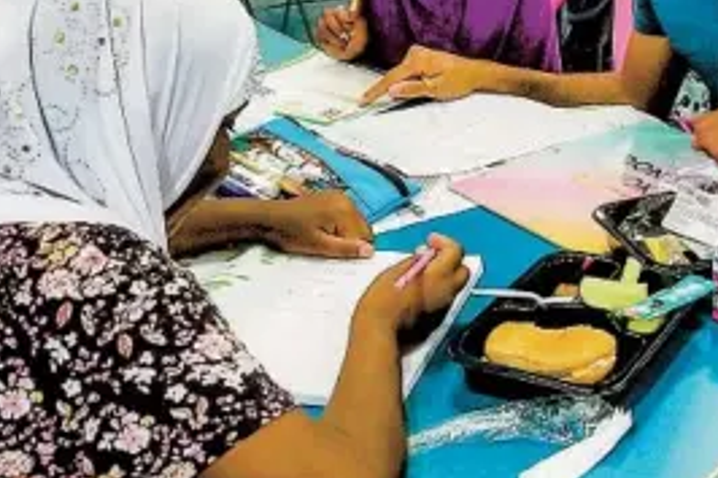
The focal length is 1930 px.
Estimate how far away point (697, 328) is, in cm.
191.5
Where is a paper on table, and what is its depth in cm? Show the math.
Position in the image: (471, 133)
Endpoints: (322, 136), (641, 120)
Size in the image = sqrt((641 - 322)**2 + (136 - 120)**2) = 319 px
True size ~ 39.5 cm
Depth = focal length * true size / size in the image = 1930 * 39.5 / 319 = 239.0 cm
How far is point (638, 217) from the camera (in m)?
2.061
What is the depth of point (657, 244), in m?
2.008
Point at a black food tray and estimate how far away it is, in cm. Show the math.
Position in the image: (557, 320)
Endpoints: (452, 355), (689, 309)
Size in the image = sqrt((689 - 452)**2 + (355 - 309)**2) = 241 px
True size ~ 23.2 cm
Depth = focal length * true size / size in the image = 1930 * 23.2 / 241 = 185.8 cm
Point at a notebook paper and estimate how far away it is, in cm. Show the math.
Position in the image: (306, 314)
Endpoints: (198, 279), (444, 338)
Size in the image = sqrt((444 - 198)**2 + (338 - 279)**2) = 253 px
True size ~ 25.8 cm
Depth = focal length * true size / size in the image = 1930 * 25.8 / 253 = 196.8 cm
